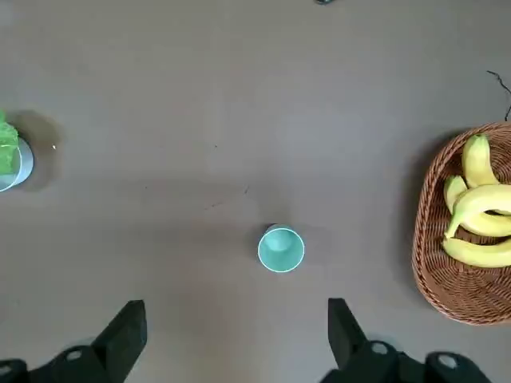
**What's the lateral misalignment of the cup seen at [282, 250] relative to the jaws?**
About 0.055 m to the right, I think.

**How far does the hand need to go straight ahead to be even with the cup seen at [282, 250]?**
The cup seen at [282, 250] is 0.421 m ahead.

